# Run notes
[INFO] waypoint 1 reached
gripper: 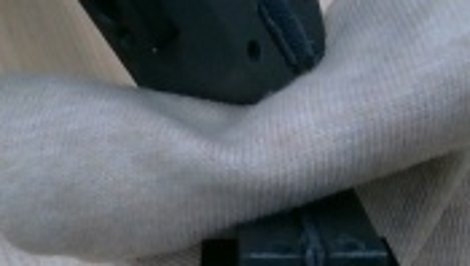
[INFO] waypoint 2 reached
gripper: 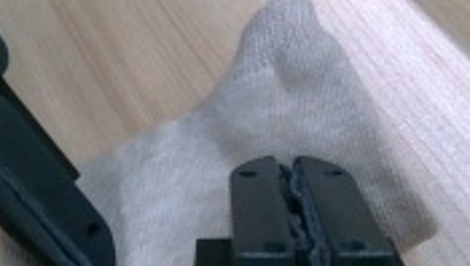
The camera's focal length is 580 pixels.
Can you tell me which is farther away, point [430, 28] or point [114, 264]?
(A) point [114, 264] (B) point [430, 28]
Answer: B
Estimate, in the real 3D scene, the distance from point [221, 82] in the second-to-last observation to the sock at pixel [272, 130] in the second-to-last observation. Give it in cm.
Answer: 1.0 cm.
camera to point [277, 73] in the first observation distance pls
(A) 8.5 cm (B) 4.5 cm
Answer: A
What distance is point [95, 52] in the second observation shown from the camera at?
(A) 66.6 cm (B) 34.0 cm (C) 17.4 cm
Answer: C
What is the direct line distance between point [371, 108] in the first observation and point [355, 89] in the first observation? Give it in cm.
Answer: 0.4 cm.
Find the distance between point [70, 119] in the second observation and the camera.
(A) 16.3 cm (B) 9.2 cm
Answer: A
